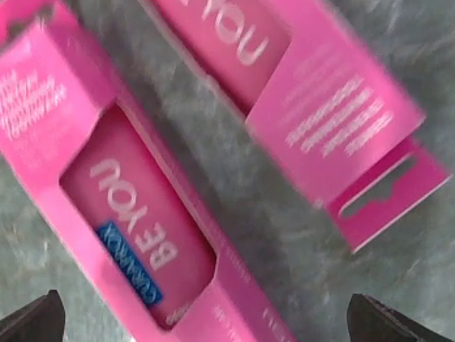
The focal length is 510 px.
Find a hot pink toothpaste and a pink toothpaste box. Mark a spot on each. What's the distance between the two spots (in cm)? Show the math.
Hot pink toothpaste: pixel (237, 41), depth ≈ 15.6 cm
Pink toothpaste box: pixel (50, 99), depth ≈ 15.9 cm
Difference across the image ≈ 6.1 cm
Depth difference = 15.9 − 15.6 = 0.3 cm
Distance = √(difference across the image² + depth difference²) = √(6.1² + 0.3²) = 6.1 cm
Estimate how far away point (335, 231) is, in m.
0.182
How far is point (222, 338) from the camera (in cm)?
16.2
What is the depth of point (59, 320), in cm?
14.9
